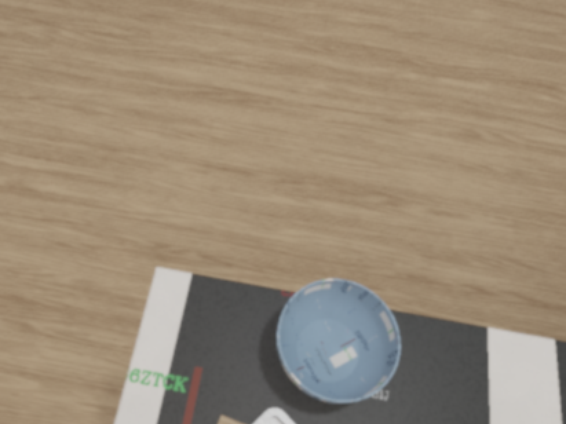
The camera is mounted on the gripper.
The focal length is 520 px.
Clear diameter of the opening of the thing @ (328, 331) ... 0.109 meters
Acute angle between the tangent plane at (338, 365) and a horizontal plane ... 0 degrees
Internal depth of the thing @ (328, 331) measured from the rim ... 0.055 meters
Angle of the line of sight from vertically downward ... 27 degrees
